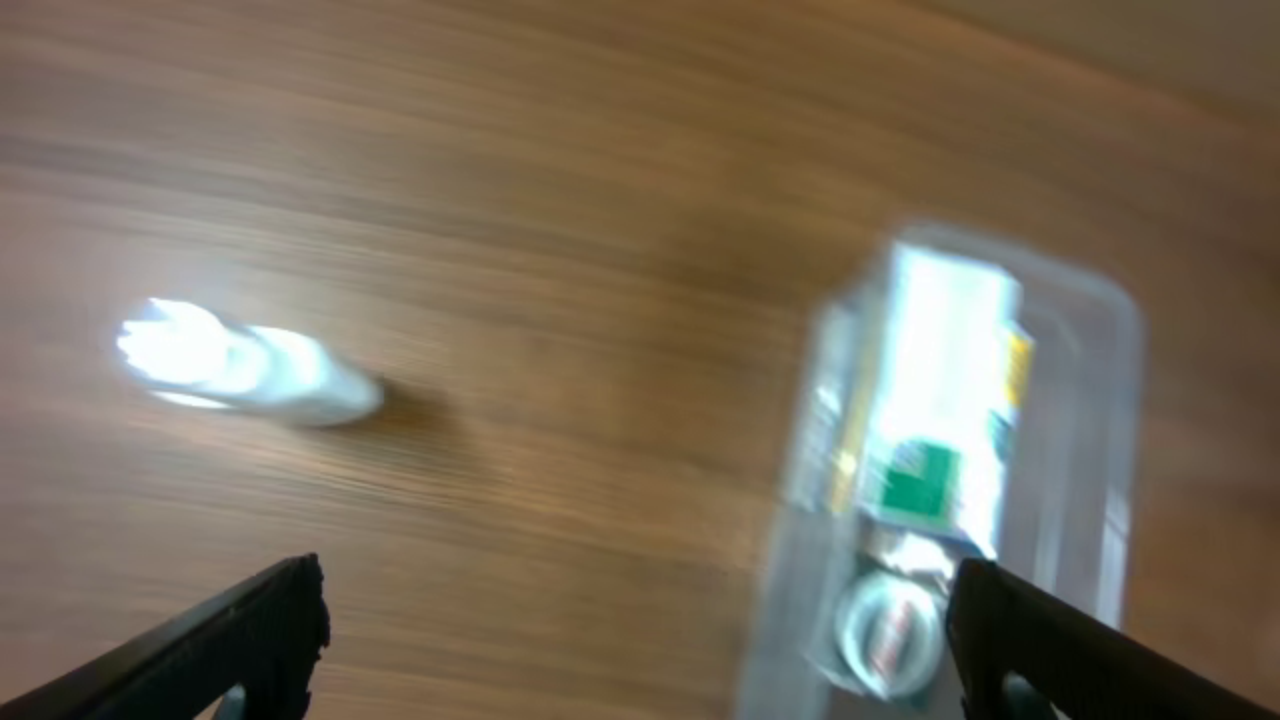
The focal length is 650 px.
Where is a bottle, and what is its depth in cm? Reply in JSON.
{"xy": [215, 363], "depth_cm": 21.7}
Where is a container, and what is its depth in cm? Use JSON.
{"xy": [1065, 511], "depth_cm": 39.2}
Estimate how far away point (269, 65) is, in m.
0.365
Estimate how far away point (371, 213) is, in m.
0.360
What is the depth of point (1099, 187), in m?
0.437
